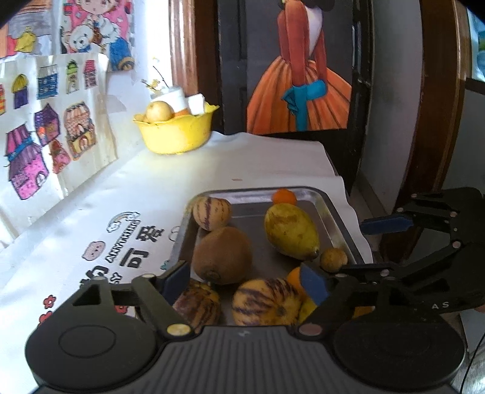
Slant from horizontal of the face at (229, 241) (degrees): 17 degrees
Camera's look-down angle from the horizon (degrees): 32 degrees
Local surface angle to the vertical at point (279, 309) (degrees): 60 degrees
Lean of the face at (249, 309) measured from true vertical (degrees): 54 degrees
